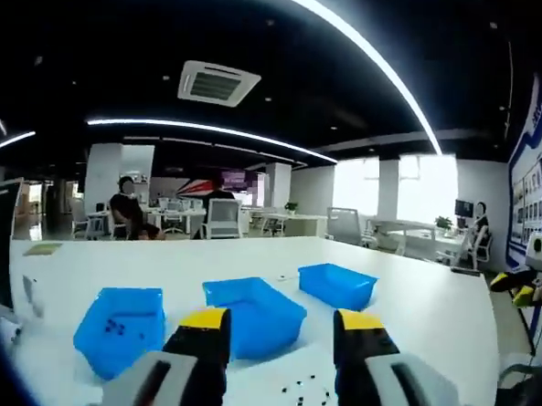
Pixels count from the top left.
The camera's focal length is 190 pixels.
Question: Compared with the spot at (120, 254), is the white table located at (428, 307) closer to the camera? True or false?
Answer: true

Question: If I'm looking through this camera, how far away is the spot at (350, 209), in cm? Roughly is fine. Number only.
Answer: 231

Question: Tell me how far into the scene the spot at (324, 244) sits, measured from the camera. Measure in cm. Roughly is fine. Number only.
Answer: 105

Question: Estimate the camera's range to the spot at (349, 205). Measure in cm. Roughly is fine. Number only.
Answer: 491

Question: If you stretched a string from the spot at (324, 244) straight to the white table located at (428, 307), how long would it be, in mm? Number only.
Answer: 770

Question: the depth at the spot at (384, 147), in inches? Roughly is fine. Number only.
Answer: 159

